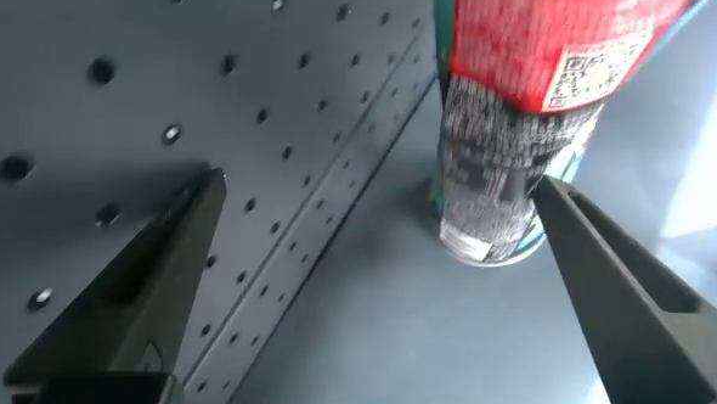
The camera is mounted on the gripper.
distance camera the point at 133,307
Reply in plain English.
Estimated at 76 mm.
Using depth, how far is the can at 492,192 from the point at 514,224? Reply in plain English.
They're about 23 mm apart.
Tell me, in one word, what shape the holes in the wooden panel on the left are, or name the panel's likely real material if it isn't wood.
Metal
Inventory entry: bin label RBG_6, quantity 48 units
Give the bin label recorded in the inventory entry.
RBG_6
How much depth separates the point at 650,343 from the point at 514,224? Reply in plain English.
Approximately 69 mm.
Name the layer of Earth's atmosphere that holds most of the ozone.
The stratosphere
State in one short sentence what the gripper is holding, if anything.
The gripper isn't holding anything; its jaws are open, with the right one close to or touching the printed container.
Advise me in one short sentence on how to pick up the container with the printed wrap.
Grip it gently around its sides and keep it upright so that it isn't crushed or spilled.
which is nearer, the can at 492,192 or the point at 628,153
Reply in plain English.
The can at 492,192, by the look of it.
